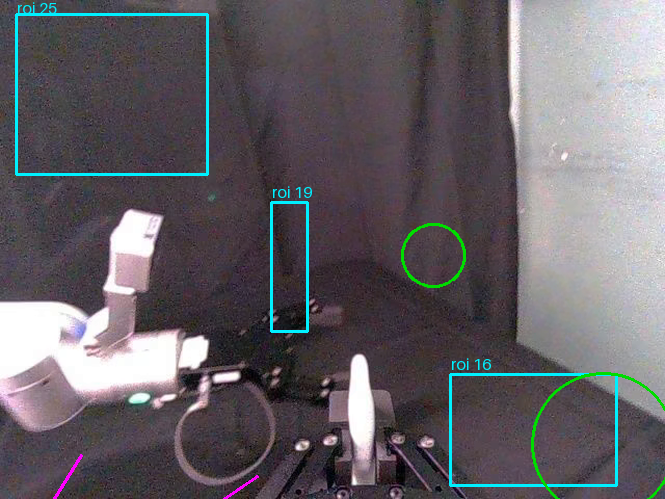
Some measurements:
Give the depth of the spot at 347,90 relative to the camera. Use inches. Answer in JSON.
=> {"answer_in": 29.9}
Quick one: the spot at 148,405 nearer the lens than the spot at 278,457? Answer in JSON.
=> {"answer": false}
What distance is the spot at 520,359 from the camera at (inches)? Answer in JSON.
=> {"answer_in": 19.1}
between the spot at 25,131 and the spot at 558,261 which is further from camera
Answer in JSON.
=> {"answer": "spot at 558,261"}
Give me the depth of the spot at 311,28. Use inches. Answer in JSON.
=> {"answer_in": 28.0}
